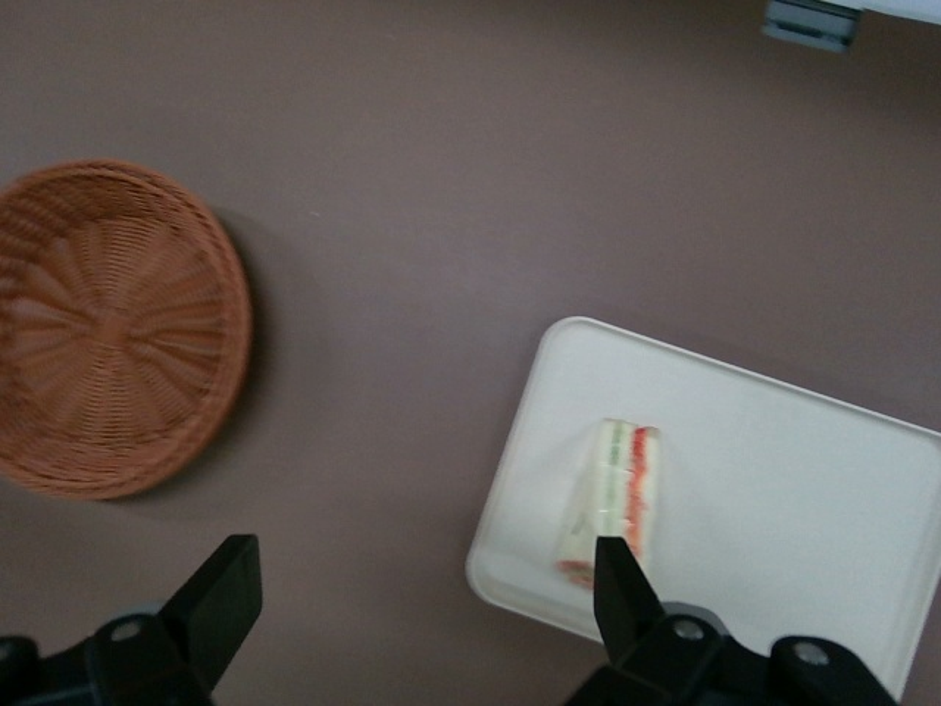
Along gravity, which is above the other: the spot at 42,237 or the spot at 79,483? The spot at 79,483.
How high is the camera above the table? Approximately 51.3 centimeters.
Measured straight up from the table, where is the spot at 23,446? Approximately 3.4 centimeters.
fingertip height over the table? Approximately 34.9 centimeters.
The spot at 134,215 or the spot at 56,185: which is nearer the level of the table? The spot at 134,215.
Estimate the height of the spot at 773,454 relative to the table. Approximately 0.0 centimeters.
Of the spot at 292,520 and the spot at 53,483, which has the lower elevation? The spot at 292,520.
